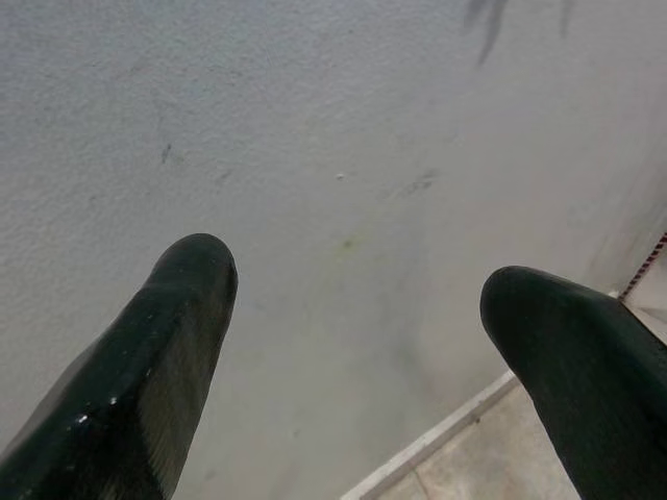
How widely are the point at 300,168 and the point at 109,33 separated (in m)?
0.11

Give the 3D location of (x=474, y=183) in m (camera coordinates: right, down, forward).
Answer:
(0.110, -0.057, 0.339)

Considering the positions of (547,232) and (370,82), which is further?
(547,232)

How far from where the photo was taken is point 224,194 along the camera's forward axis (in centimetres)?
21.0

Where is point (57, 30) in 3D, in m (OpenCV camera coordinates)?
(-0.091, -0.073, 0.137)

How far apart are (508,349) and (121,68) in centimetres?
15.9

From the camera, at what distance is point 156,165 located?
18.2 cm

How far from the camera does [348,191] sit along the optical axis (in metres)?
0.26

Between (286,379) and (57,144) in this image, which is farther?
(286,379)

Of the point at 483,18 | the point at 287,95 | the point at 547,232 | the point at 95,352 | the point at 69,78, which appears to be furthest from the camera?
the point at 547,232

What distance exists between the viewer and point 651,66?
39.6 centimetres

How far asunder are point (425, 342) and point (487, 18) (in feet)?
1.10

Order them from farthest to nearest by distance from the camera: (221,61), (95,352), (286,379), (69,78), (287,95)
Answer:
(286,379), (287,95), (221,61), (69,78), (95,352)

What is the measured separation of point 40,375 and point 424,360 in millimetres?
403

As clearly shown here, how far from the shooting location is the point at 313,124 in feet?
0.71

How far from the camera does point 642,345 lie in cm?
6.5

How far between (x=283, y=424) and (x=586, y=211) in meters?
0.45

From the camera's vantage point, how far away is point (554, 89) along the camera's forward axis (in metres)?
0.33

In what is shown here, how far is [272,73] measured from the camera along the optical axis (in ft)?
0.61

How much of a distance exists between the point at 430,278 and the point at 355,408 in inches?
7.41

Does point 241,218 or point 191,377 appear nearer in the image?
point 191,377

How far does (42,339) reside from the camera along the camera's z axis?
0.664 feet

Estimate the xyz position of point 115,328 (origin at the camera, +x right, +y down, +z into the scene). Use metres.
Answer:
(-0.034, 0.011, 0.065)
